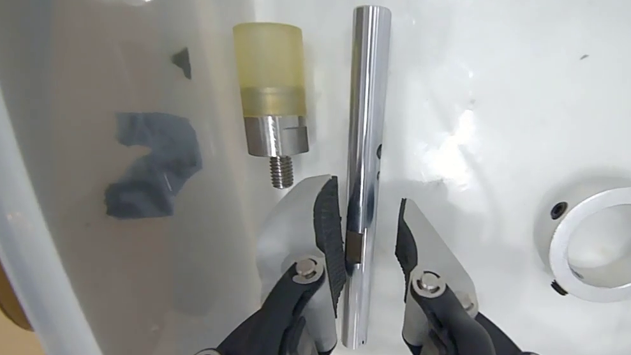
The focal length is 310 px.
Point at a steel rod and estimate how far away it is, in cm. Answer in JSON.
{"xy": [367, 107], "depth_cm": 11.8}
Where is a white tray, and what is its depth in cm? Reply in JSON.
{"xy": [543, 55], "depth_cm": 11.0}
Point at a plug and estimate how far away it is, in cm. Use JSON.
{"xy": [268, 88], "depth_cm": 10.7}
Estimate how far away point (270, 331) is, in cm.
7.6
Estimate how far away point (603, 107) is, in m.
0.112
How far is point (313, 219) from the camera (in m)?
0.102
